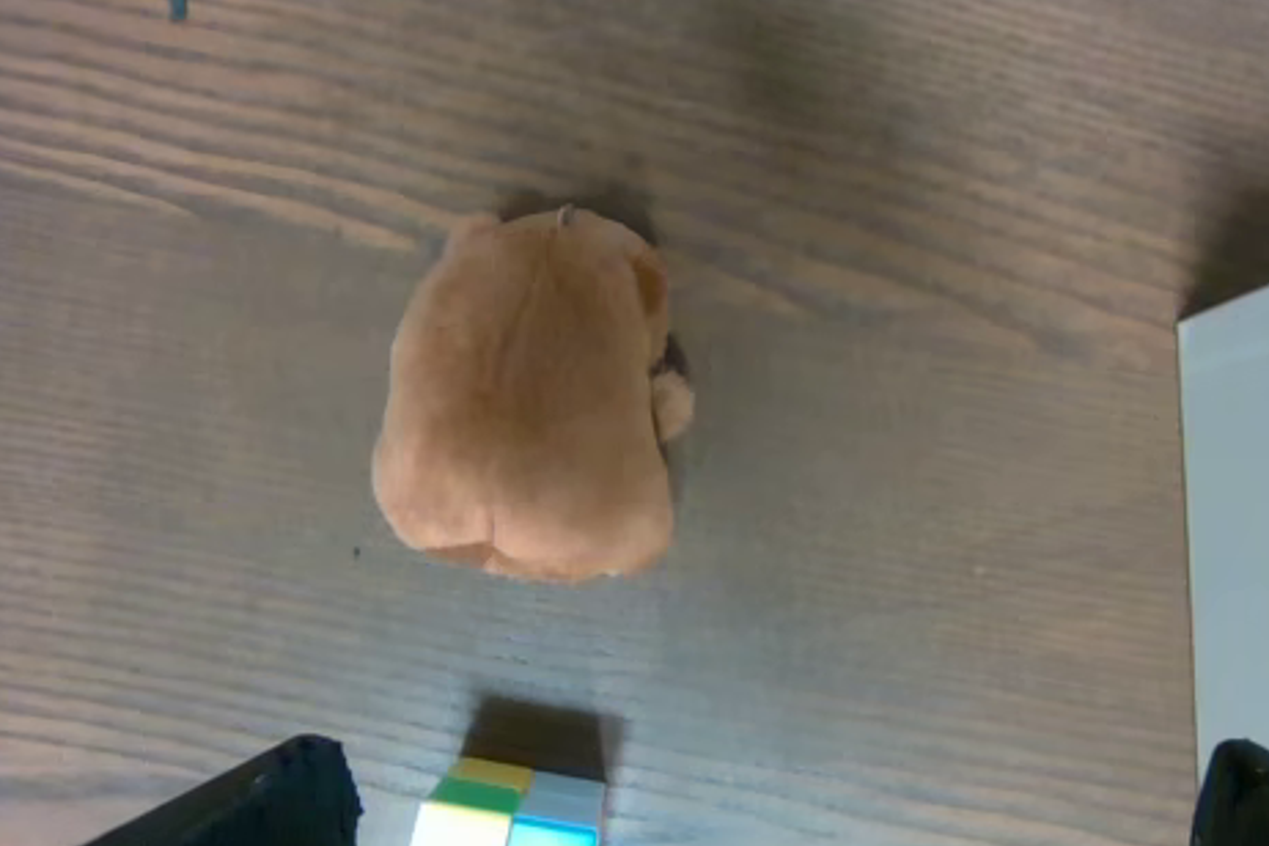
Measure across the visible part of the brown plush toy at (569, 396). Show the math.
True size ≈ 9.3 cm
Opposite edges: (391, 367), (689, 416)
Apparent size = √((689 − 391)² + (416 − 367)²) = 302 px
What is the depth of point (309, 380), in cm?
29.9
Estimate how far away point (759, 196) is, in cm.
32.3
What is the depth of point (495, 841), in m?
0.252
